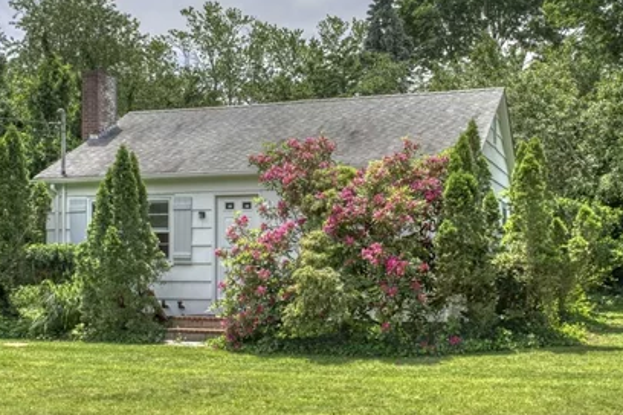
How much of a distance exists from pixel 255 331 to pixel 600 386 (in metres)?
4.60

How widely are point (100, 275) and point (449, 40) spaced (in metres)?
30.7

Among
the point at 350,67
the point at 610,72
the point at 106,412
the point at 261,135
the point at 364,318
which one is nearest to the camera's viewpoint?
the point at 106,412

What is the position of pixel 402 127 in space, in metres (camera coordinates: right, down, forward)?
(1.60, -1.42, 14.32)

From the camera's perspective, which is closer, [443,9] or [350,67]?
[350,67]

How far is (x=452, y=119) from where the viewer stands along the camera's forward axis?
46.6 ft

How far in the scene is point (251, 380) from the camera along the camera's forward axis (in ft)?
26.6

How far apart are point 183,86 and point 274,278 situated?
21.6 m

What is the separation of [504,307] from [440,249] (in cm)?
141

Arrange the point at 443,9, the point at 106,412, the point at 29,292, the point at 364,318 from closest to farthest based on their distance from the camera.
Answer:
1. the point at 106,412
2. the point at 364,318
3. the point at 29,292
4. the point at 443,9

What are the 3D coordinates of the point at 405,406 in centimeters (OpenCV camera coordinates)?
(77, 163, 680)

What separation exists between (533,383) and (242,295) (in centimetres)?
422

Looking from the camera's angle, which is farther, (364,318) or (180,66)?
(180,66)

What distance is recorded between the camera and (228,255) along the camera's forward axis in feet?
36.1

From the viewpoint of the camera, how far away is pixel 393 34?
37.3m

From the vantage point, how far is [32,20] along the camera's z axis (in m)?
29.4

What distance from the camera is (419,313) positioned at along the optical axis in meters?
10.6

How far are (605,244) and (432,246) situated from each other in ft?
17.9

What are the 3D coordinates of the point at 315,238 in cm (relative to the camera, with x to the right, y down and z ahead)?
(5, 40, 1049)

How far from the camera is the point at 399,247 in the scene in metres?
10.7

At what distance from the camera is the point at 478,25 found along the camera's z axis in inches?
1520

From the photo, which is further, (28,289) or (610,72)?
(610,72)

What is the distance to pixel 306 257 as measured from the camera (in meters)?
10.4
